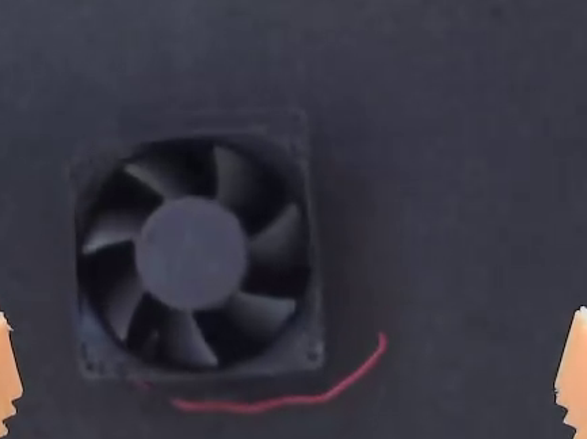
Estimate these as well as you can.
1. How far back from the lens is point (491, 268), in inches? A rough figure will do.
12 in
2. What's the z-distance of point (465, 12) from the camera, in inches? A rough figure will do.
12 in
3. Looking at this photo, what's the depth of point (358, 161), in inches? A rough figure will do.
12 in
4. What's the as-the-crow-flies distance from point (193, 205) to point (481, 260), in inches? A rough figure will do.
5 in
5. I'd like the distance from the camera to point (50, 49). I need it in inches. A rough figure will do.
12 in
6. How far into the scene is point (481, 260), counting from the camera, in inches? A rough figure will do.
12 in
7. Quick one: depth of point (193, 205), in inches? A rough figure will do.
11 in
